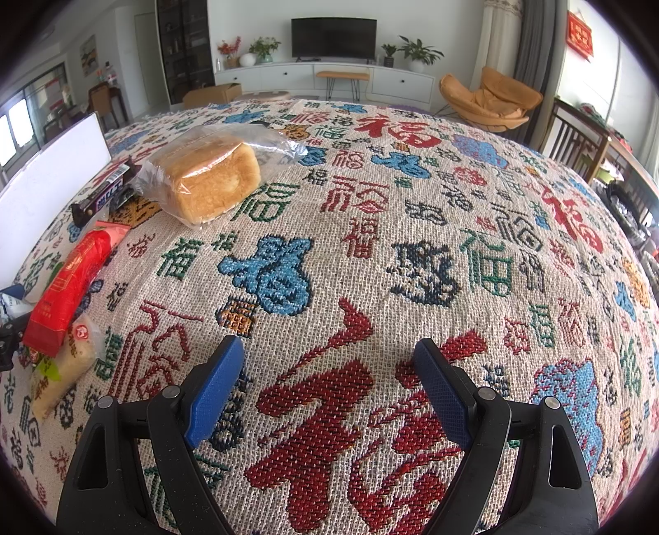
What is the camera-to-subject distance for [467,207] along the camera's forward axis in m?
0.19

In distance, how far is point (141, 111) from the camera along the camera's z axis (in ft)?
8.35

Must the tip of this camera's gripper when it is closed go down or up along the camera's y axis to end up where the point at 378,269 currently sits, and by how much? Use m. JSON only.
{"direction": "up", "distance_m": 0.038}

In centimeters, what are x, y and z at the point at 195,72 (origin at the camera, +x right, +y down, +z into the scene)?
(-157.5, -241.2, 203.2)

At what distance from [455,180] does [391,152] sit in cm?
7.6

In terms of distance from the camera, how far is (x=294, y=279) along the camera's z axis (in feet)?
0.47

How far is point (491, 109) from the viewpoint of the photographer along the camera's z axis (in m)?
1.29

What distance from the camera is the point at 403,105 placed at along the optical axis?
2.03 meters

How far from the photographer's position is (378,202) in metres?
0.19

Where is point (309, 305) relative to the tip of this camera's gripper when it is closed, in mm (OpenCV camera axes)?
(-10, -19, 4)

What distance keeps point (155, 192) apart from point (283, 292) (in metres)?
0.12

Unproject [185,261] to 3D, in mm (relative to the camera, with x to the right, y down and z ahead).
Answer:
(-93, -7, 151)

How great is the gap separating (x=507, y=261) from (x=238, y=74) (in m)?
3.09

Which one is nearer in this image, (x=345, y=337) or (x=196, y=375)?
(x=196, y=375)

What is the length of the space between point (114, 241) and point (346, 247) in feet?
0.62

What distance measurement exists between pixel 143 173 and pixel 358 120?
280mm

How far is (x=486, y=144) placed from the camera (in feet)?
1.00

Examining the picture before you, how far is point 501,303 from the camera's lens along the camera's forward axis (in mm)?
133

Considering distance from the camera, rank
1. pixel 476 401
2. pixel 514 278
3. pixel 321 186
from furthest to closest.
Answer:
1. pixel 321 186
2. pixel 514 278
3. pixel 476 401

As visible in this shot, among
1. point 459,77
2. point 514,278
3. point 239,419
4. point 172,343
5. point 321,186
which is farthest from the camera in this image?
point 459,77

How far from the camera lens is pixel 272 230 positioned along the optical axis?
167 mm

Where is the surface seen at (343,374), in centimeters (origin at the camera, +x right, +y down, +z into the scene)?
(0.8, 4.7, 11.1)

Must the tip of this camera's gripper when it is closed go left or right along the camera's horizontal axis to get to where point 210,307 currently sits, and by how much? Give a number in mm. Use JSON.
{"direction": "left", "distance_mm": 65}

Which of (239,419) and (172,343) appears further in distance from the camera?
(172,343)

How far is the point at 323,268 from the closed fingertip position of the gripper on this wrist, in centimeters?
4.3

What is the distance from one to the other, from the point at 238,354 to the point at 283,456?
0.05 meters

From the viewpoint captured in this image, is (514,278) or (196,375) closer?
(196,375)
